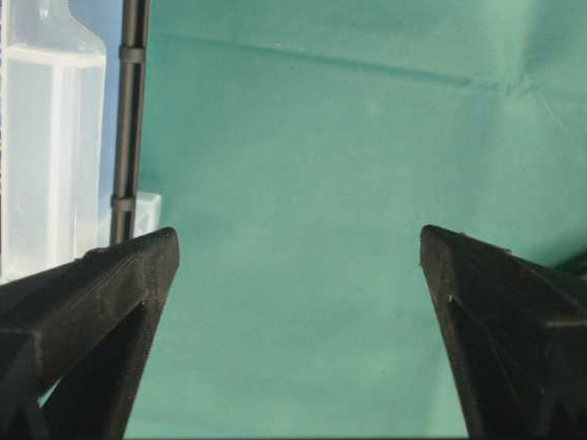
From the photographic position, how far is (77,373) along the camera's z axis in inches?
4.92

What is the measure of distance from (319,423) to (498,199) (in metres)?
0.177

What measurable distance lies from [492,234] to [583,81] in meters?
0.092

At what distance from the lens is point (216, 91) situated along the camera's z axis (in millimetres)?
354

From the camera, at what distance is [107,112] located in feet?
0.818

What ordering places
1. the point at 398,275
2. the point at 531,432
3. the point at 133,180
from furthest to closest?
the point at 398,275 > the point at 133,180 > the point at 531,432

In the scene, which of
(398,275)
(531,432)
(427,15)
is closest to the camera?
(531,432)

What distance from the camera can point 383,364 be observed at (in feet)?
1.316

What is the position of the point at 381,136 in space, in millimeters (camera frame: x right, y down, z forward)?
(47, -44, 355)

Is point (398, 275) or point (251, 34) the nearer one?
point (251, 34)

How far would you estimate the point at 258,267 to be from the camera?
1.265 feet

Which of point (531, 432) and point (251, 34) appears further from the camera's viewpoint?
point (251, 34)

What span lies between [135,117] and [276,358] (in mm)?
197

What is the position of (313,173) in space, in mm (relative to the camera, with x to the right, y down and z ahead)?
(11, -25, 365)

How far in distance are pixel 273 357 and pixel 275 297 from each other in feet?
0.131

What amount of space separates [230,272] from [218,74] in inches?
4.46

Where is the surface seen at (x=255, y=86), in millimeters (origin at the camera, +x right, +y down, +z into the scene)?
(-20, -70, 351)

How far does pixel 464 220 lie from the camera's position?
1.205ft

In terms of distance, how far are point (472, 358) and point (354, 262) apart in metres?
0.254

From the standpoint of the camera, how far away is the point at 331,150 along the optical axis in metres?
0.360

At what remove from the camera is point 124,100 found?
255mm

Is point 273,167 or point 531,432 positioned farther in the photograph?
point 273,167

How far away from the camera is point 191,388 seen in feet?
1.366
